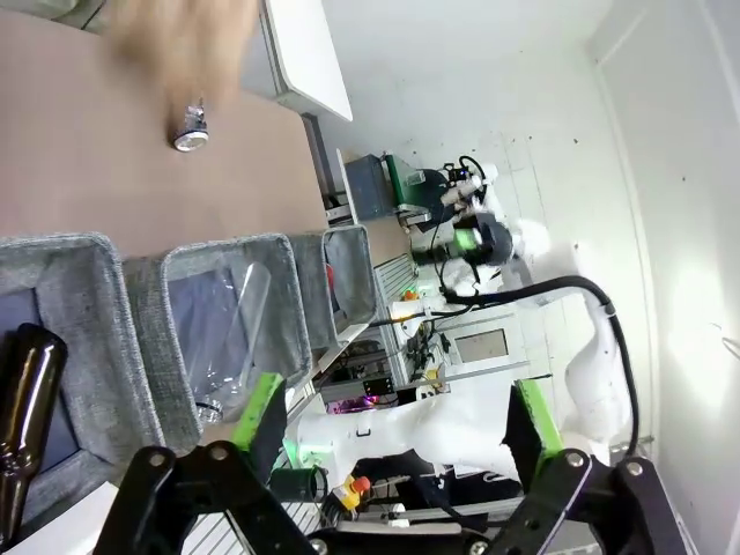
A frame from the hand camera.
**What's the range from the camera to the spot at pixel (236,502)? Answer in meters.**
0.082 meters

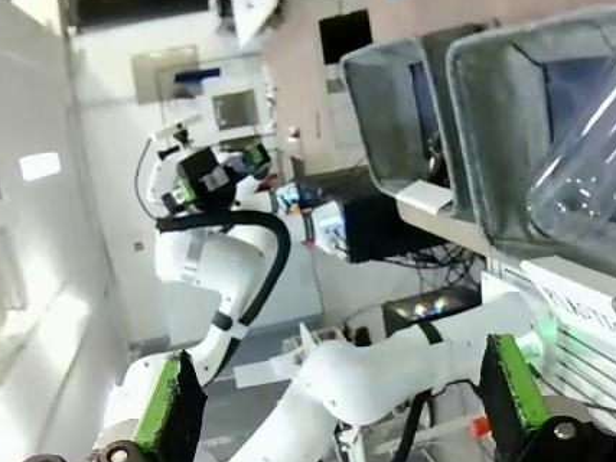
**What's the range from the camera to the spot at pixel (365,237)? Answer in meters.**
1.756 meters

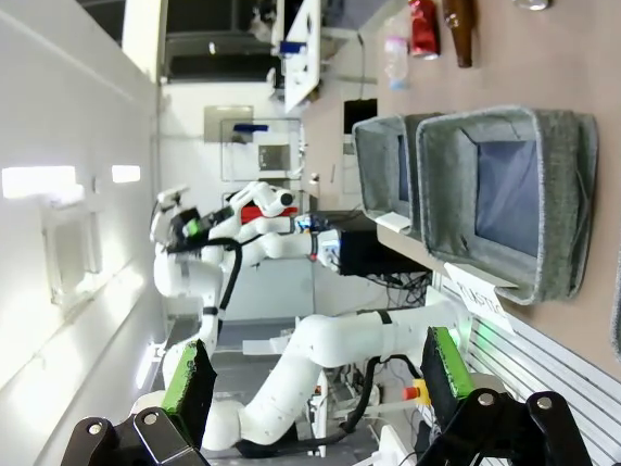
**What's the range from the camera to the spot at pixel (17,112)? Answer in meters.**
1.914 meters

